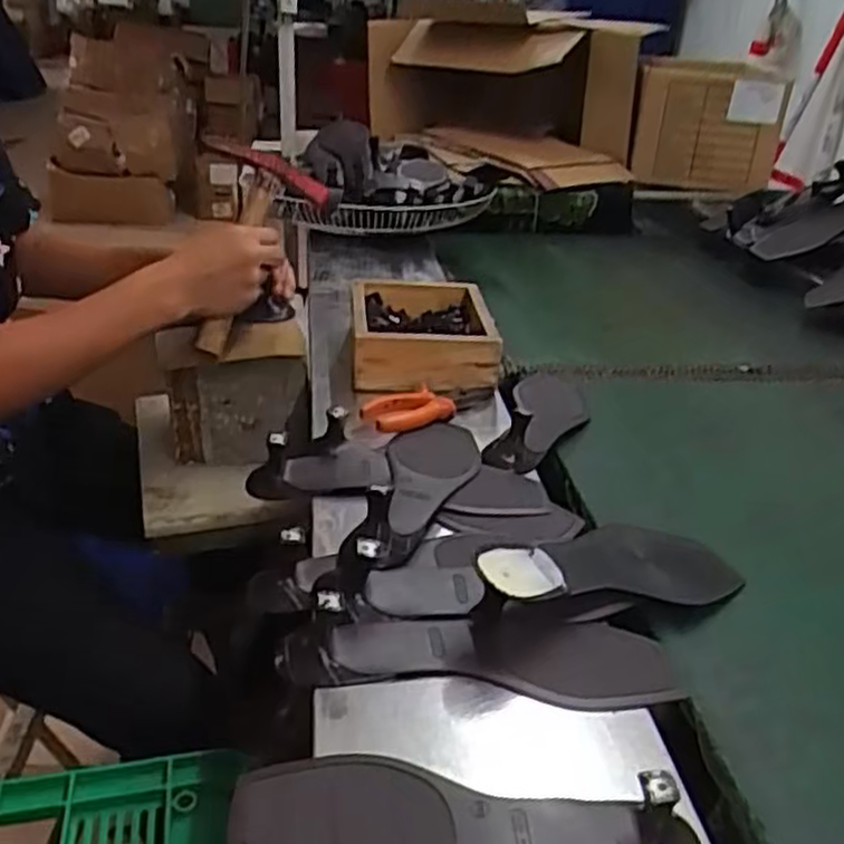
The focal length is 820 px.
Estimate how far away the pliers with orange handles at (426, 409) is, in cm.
80.1
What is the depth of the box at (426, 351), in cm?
90.5
